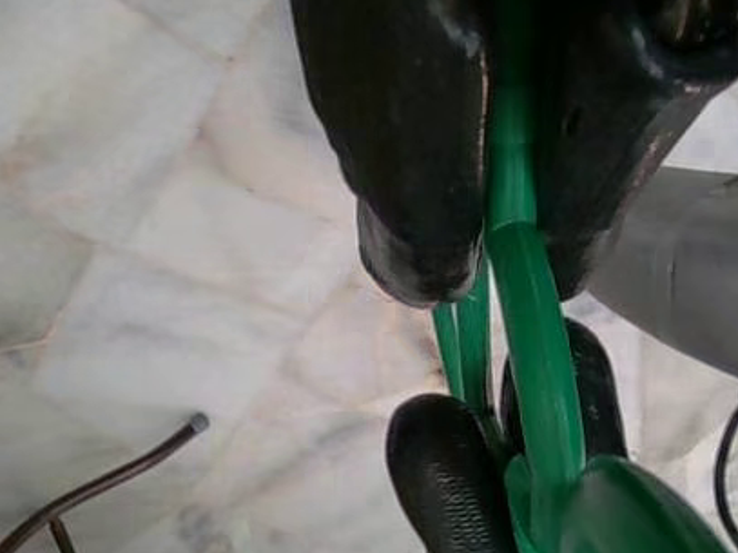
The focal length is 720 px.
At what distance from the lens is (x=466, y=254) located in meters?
0.077

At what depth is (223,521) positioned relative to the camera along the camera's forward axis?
1150 mm

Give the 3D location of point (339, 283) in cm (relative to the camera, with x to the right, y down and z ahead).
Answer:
(-3.7, 1.1, 94.3)

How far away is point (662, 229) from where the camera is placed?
0.318m

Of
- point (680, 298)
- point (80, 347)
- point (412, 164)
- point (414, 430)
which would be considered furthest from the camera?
point (80, 347)

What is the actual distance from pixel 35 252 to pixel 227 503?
0.493 meters

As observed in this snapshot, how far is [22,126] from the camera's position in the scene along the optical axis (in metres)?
0.803

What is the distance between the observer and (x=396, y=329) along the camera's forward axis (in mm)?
992

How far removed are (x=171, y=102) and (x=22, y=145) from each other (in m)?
0.168

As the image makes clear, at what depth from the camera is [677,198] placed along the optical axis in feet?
1.062

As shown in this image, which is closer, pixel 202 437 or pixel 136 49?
pixel 136 49

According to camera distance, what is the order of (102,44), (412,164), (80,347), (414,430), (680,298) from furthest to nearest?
1. (80,347)
2. (102,44)
3. (680,298)
4. (414,430)
5. (412,164)

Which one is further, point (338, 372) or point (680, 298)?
point (338, 372)

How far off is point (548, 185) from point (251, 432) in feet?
3.382

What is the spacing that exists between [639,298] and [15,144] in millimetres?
716

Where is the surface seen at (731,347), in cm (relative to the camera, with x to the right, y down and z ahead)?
(15.3, 2.9, 28.9)

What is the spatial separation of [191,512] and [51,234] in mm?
504

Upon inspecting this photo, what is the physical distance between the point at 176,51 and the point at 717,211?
0.628 metres

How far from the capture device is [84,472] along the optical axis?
41.34 inches

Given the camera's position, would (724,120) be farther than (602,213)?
Yes

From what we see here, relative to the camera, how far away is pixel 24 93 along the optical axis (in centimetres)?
78.5

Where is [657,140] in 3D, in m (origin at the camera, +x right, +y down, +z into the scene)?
(0.025, -0.012, 0.062)

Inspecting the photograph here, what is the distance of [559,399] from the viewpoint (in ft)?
0.229
